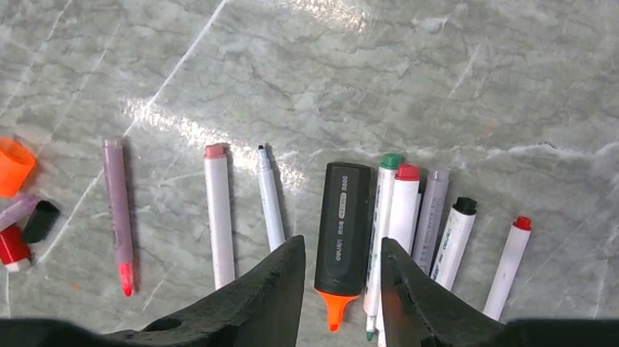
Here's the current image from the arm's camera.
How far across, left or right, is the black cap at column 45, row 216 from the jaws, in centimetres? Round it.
That's 20 centimetres to the left.
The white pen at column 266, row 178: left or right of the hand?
Going by the photo, left.
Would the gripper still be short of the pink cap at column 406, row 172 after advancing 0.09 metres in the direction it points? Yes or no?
No
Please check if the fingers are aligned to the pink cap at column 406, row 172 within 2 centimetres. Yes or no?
No
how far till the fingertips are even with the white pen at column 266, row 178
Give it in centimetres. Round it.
8 centimetres from the fingertips.
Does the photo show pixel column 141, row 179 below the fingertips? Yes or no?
No.
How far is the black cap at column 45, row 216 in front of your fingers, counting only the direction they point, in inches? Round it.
3 inches in the pointing direction.
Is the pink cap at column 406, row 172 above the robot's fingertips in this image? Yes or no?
Yes.
